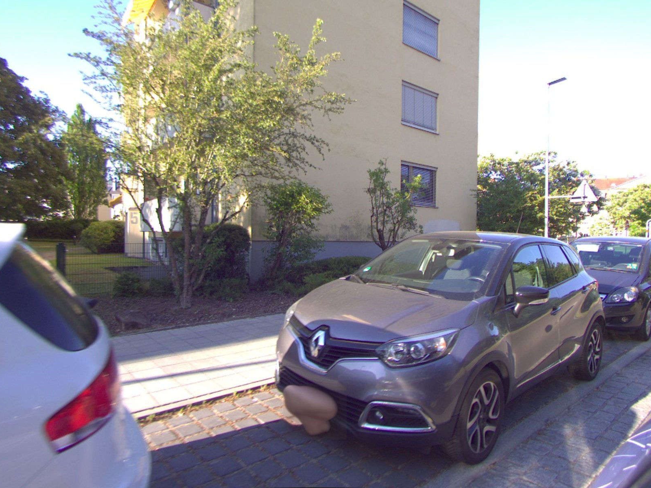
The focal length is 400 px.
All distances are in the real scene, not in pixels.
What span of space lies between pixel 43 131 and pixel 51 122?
3.19 ft

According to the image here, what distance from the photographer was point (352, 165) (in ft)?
41.8

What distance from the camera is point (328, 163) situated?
12097 millimetres

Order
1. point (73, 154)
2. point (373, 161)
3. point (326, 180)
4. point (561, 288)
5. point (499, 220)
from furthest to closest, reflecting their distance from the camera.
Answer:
point (499, 220) > point (373, 161) > point (326, 180) > point (73, 154) > point (561, 288)

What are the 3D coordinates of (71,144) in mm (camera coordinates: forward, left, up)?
(6819, 4364, 1637)

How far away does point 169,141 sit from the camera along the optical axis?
20.7ft

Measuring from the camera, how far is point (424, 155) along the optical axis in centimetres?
1507

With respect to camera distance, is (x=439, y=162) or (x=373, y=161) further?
(x=439, y=162)

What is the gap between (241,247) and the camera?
909 cm

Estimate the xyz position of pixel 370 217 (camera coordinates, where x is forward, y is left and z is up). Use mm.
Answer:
(13278, -1481, 826)

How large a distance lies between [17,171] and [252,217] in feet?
107

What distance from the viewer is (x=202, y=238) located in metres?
7.14

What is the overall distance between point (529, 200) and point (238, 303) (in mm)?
12294

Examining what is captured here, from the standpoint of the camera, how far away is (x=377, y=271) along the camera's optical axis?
3.99m

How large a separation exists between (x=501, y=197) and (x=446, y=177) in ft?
7.48

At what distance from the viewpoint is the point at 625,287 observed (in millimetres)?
6330

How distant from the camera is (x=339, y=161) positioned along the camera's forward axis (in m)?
12.4

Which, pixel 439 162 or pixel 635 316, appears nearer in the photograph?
pixel 635 316

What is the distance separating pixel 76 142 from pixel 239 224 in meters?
3.67

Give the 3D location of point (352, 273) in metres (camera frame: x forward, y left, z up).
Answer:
(4.04, -0.28, -0.28)

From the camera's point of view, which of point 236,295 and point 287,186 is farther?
point 287,186

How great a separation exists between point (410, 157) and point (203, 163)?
965 centimetres

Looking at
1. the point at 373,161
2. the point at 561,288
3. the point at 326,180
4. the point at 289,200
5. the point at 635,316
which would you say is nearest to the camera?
the point at 561,288
